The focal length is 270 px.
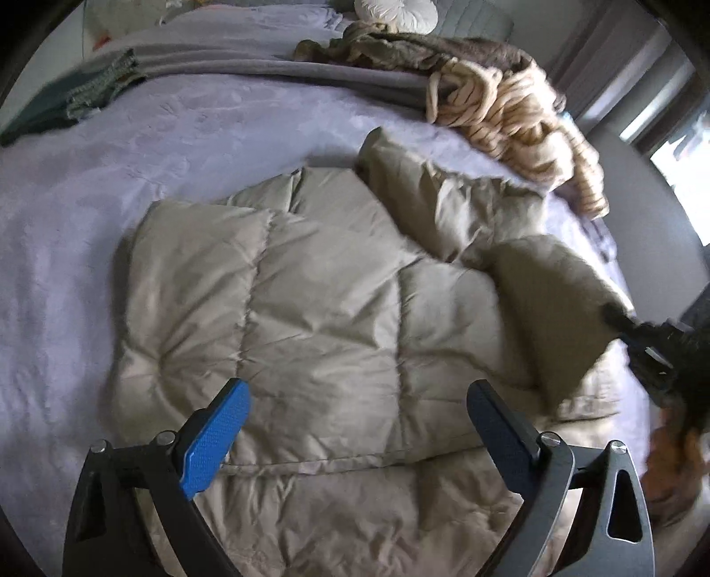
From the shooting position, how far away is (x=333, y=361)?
0.521 feet

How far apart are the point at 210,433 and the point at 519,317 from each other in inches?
9.13

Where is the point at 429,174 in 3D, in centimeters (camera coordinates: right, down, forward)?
(6.5, -11.6, 22.3)

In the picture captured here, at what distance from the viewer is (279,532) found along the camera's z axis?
0.115m

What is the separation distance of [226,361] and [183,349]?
1.02 inches

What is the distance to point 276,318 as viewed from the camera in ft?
0.517

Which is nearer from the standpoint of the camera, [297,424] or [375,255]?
[297,424]

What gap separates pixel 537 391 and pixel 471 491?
0.101m

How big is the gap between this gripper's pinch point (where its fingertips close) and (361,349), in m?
0.036

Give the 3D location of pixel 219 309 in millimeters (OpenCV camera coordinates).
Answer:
(-79, 3, 144)

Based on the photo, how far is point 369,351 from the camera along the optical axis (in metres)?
0.168

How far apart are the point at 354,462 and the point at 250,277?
127 millimetres

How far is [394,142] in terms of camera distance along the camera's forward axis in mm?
235

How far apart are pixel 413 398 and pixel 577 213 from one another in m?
0.675

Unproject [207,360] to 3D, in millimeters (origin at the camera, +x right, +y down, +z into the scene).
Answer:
(-81, 31, 131)

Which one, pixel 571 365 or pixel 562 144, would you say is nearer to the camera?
pixel 571 365

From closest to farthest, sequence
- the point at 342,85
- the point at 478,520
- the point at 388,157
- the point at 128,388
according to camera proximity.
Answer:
the point at 128,388, the point at 478,520, the point at 388,157, the point at 342,85

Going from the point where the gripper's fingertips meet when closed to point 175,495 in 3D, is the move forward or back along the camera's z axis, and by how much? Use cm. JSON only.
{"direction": "back", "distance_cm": 8.8}

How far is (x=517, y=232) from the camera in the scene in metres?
0.253

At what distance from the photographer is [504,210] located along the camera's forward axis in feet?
0.839

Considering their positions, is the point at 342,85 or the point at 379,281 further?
the point at 342,85

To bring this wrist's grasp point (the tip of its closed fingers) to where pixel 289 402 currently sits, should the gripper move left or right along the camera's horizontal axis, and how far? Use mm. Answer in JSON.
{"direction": "left", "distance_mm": 37}

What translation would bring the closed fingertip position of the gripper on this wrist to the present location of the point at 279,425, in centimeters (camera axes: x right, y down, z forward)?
(-4.2, 3.1, 0.3)

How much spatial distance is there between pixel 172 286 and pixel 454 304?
0.195 metres

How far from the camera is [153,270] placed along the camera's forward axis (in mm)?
131

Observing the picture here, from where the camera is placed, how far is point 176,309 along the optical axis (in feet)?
0.437

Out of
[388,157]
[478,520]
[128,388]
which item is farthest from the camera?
[388,157]
